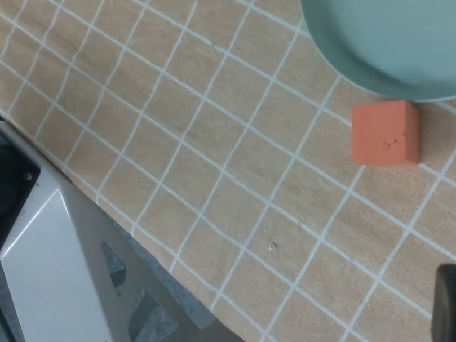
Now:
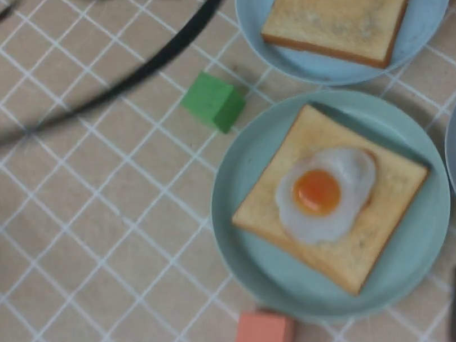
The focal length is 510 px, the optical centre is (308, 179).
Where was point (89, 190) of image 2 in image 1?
[177, 27]
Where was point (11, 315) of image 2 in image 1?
[132, 166]
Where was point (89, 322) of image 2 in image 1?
[203, 159]
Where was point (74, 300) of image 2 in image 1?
[186, 141]
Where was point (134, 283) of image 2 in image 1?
[238, 111]
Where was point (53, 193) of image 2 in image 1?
[144, 40]
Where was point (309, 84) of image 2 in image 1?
out of view
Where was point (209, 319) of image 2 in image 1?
[323, 131]
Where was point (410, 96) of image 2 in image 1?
out of view
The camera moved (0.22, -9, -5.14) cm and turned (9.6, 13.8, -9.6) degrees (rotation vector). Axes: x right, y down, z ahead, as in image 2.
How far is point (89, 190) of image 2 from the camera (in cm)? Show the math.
Match in image 1: (177, 27)
Lens distortion: small
Without the rotation = (177, 27) rotated by (-9.6, -13.8, 9.6) degrees = (66, 76)
Parallax in y = 76 - 190 = -114 px
Pixels from centre = 76 - 179 = -103 px
Depth = (focal length * move down - pixels from centre * move ahead) / parallax = (510 * (-9) - (-103) * (-5.14)) / (-114) = (-4590 - 529.42) / (-114) = -5119.42 / (-114) = 44.9 cm
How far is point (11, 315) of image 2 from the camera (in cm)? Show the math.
Match in image 1: (132, 166)
Lens distortion: small
Without the rotation = (132, 166) rotated by (-9.6, -13.8, 9.6) degrees = (-24, 211)
Parallax in y = 211 - 315 = -104 px
Pixels from centre = 211 - 179 = 32 px
Depth = (focal length * move down - pixels from centre * move ahead) / parallax = (510 * (-9) - 32 * (-5.14)) / (-104) = (-4590 - (-164.48)) / (-104) = -4425.52 / (-104) = 42.6 cm
